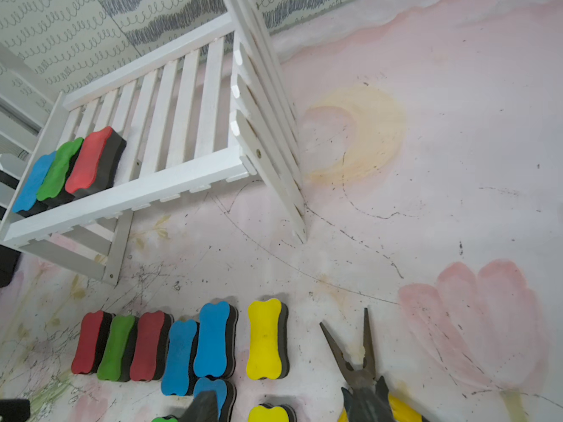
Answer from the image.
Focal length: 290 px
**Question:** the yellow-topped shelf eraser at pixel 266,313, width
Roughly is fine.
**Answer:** ~4 cm.

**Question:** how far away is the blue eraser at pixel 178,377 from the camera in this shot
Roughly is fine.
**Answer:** ~30 cm.

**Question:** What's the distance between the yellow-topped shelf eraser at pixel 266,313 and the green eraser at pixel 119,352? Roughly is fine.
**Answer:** ~19 cm.

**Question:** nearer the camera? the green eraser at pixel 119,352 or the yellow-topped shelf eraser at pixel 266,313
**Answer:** The yellow-topped shelf eraser.

